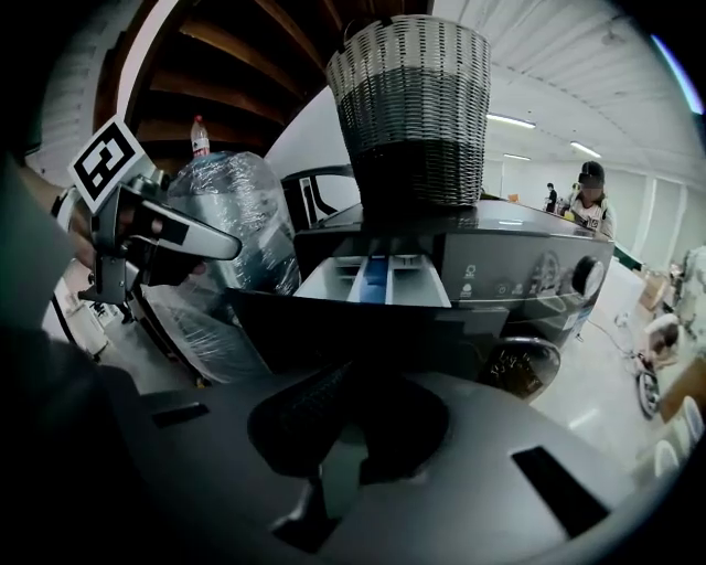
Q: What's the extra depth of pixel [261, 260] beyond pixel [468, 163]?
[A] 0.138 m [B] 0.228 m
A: B
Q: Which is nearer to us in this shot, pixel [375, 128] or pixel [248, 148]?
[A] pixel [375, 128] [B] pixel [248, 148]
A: A
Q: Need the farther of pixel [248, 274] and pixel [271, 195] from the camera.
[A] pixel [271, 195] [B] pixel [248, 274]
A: A
